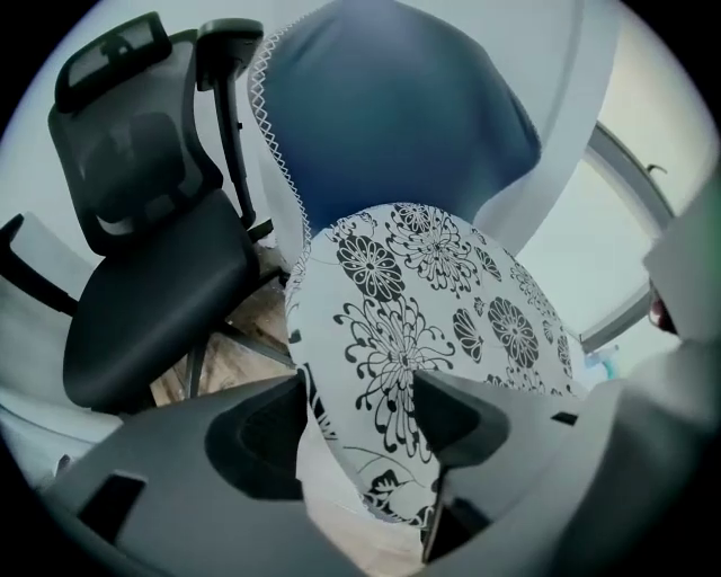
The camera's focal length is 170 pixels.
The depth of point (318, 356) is 0.094 m.
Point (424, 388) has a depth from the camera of 0.071 m.
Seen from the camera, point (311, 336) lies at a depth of 0.098 m.
